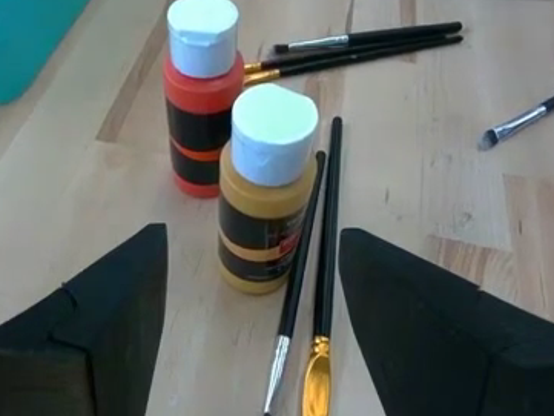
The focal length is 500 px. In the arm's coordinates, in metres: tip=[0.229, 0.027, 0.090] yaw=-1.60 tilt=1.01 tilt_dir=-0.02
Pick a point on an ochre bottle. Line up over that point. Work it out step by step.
Ochre bottle: at (269, 160)
Spot straight below the gripper: (241, 383)
Offset right in the picture ≈ 0.008 m
Offset up in the picture ≈ 0.044 m
Picture right, in the arm's axes = (cos(yaw), sin(yaw)) = (cos(-1.60), sin(-1.60)) = (-0.029, -1.000)
Picture up, in the arm's axes = (-sin(yaw), cos(yaw)) = (1.000, -0.029)
Move = offset right × picture right + offset up × picture up = 0.008 × (-0.029, -1.000) + 0.044 × (1.000, -0.029) = (0.044, -0.009) m
New position = tip + move = (0.229, 0.027) + (0.044, -0.009) = (0.273, 0.018) m
Distance to move = √(0.044² + (-0.009)²) = 0.045 m
Lined up already (within 0.02 m)? 0.045 ≥ 0.02, so no
